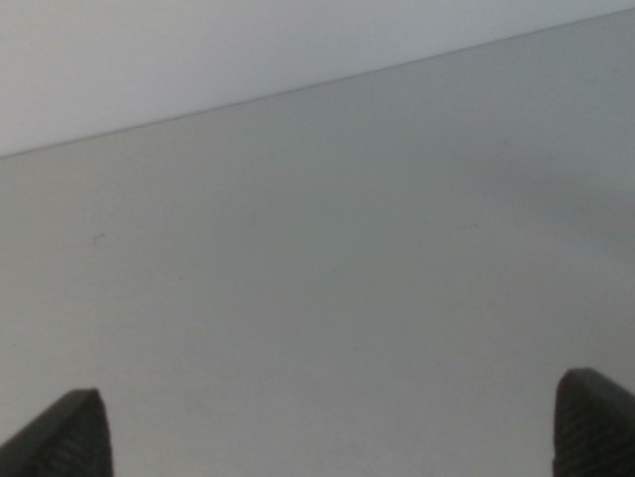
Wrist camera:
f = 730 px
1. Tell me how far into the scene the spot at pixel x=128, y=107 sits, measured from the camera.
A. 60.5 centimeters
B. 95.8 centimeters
A. 60.5 centimeters
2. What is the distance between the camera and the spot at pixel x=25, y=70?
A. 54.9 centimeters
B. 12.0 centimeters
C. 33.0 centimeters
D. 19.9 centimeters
A. 54.9 centimeters
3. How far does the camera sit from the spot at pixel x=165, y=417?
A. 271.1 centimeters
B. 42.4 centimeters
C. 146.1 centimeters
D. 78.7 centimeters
B. 42.4 centimeters
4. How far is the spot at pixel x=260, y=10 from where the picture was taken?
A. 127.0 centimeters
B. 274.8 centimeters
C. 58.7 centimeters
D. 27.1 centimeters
C. 58.7 centimeters
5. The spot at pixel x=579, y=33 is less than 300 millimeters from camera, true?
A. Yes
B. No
B. No
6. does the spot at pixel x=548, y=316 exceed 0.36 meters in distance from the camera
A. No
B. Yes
B. Yes
